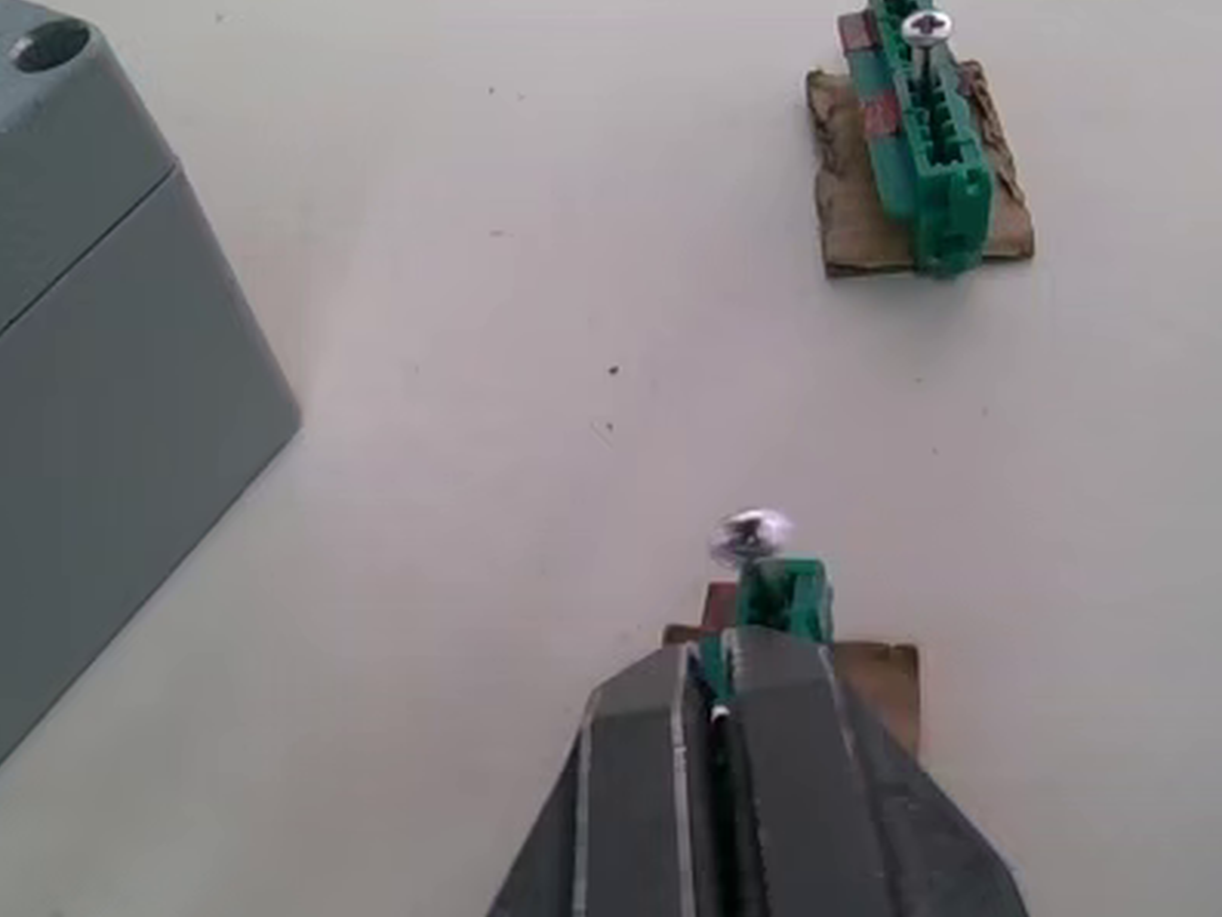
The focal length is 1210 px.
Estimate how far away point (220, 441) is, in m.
0.146
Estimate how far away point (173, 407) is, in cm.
13.7
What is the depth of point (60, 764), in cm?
13.3
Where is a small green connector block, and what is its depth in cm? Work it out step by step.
Location: (928, 155)
Edge pixels: (868, 142), (970, 109)
Apparent size = √((970 − 868)² + (142 − 109)²) = 107 px
Actual size ≈ 1.3 cm
Distance = focal length × actual size ÷ apparent size = 1210 × 1.3 ÷ 107 = 14.7 cm
